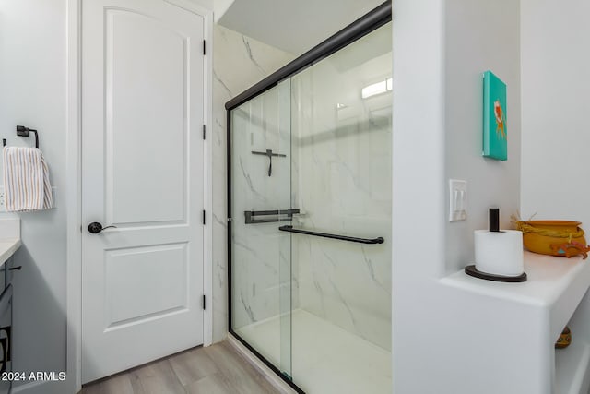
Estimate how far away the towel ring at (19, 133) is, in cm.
148.1
